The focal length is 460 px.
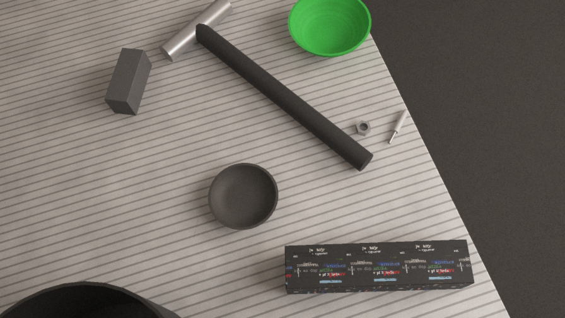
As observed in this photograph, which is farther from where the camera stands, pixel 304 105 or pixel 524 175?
pixel 524 175

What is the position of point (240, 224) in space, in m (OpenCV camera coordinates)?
(-0.047, 0.072, 0.513)

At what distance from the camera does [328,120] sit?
543 mm

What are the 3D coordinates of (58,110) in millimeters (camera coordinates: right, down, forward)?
(-288, -62, 593)

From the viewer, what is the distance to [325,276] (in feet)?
1.488

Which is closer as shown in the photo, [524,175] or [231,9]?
[231,9]

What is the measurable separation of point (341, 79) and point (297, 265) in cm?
25.4

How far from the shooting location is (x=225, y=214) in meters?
0.521

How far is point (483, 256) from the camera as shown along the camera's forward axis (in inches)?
43.26

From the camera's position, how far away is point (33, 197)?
0.547 metres

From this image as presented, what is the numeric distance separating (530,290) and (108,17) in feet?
3.424

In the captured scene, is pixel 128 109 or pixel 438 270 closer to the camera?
pixel 438 270

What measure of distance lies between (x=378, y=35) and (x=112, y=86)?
0.985 metres

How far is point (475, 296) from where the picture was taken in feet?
1.572

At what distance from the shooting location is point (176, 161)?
557 millimetres

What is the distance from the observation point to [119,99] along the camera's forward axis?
555mm

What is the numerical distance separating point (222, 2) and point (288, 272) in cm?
37.1

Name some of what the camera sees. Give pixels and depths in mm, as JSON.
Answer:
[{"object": "bowl", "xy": [243, 196], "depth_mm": 530}, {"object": "block", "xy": [128, 81], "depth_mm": 564}, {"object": "nut", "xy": [364, 124], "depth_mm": 559}, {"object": "hammer", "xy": [262, 80], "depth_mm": 568}]
